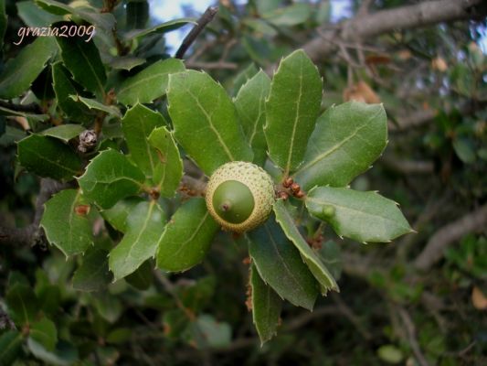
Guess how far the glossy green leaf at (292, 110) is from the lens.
20.6 cm
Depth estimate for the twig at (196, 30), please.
22.3 cm
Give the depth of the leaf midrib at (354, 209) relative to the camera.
20.3 cm
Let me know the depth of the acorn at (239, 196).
19.7 cm
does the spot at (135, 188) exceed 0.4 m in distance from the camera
No
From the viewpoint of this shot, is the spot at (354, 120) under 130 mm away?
No
